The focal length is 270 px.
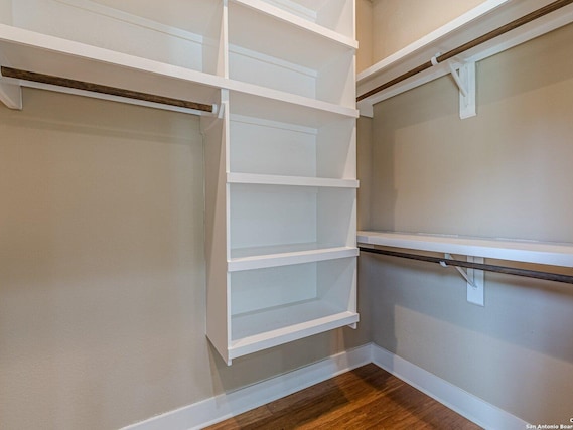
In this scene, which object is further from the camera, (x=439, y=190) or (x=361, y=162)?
(x=361, y=162)

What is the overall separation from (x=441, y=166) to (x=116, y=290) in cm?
176

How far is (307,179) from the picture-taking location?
1.27 m

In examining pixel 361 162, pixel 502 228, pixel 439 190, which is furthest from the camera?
pixel 361 162

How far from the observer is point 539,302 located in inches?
46.2

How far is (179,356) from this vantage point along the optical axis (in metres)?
1.35

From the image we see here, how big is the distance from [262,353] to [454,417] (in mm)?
1061

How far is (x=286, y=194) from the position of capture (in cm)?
158

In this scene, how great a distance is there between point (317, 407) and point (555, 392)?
42.6 inches

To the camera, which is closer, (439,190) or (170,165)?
(170,165)

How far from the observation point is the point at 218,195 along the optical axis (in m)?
1.19

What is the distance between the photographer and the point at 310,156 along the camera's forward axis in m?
1.66

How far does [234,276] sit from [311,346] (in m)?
0.72

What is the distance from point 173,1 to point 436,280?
6.10 ft

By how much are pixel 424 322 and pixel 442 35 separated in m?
1.51

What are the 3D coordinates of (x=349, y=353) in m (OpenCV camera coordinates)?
(0.44, 0.95, 1.87)

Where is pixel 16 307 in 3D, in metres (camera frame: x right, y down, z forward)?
(-1.03, 0.35, 1.06)

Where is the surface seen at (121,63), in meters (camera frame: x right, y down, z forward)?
(-0.54, -0.50, 0.91)

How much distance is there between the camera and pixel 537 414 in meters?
1.19

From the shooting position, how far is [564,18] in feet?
3.48

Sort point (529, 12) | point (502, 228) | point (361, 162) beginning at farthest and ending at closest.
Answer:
point (361, 162) > point (502, 228) > point (529, 12)

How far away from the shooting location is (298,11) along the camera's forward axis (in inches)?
60.6
